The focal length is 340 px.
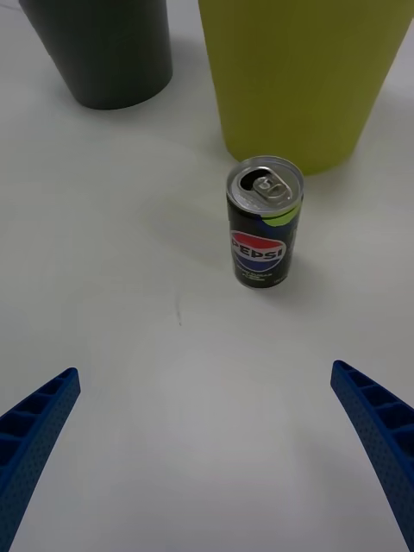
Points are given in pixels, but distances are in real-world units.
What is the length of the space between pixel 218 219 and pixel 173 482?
0.759 feet

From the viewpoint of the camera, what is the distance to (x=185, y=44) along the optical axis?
0.533 meters

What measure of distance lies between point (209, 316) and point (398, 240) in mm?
187

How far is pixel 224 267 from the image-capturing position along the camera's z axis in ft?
1.021

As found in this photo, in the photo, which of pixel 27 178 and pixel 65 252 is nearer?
pixel 65 252

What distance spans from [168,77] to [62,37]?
14.7cm

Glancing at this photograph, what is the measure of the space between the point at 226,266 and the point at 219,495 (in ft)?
0.586

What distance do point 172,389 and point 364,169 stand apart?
294mm

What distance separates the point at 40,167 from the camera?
0.416 metres

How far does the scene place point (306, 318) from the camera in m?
0.277

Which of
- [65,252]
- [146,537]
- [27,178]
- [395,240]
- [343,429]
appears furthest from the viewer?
[27,178]

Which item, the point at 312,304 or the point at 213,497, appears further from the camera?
the point at 312,304

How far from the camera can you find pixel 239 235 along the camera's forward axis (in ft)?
0.796

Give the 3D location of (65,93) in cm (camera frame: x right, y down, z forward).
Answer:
(-20.7, -27.7, 50.1)

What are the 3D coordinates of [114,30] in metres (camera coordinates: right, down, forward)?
(-0.103, -0.285, 0.385)

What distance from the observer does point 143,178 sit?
0.385 m

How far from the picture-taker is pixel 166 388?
0.835ft

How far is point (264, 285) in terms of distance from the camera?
29.0cm

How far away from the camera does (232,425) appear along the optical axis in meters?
0.237

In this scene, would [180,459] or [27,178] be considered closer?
[180,459]

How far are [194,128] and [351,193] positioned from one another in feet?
0.682

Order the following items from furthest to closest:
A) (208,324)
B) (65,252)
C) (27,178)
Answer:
(27,178) > (65,252) > (208,324)

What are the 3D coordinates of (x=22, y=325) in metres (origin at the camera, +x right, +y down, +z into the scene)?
(-0.157, 0.041, 0.294)
